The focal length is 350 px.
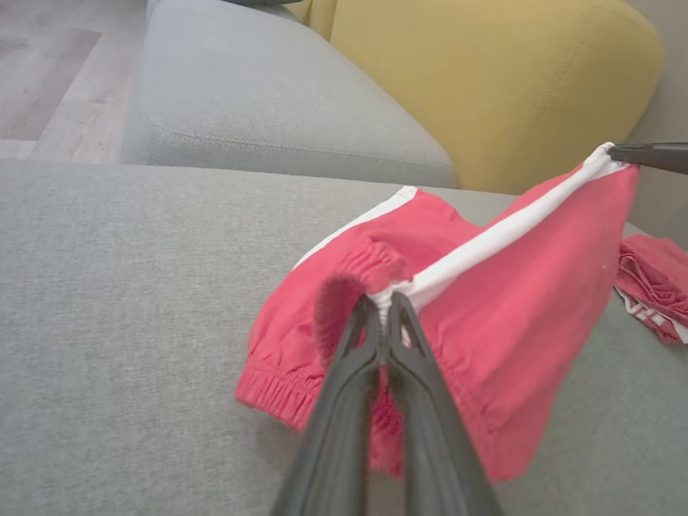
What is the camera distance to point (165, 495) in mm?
143

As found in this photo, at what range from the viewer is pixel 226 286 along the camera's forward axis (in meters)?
0.234

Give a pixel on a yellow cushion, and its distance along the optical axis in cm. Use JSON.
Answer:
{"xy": [497, 79], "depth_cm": 64.1}

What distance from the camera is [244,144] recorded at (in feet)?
1.692

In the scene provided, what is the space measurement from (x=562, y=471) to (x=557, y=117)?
0.603 metres

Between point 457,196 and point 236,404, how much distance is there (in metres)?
0.383

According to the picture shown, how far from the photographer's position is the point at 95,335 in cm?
19.0

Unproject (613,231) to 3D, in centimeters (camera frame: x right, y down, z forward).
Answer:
(18.7, -1.9, 22.3)

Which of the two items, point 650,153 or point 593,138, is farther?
point 593,138

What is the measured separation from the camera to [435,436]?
5.8 cm

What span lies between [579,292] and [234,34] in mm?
964

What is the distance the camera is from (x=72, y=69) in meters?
1.380

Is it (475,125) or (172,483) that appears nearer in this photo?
(172,483)

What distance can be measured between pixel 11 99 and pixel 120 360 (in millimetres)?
1380

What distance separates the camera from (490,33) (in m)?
0.658

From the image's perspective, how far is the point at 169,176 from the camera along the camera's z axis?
339 millimetres

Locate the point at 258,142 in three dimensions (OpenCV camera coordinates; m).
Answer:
(-0.121, -0.166, 0.523)

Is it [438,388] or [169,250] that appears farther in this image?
[169,250]
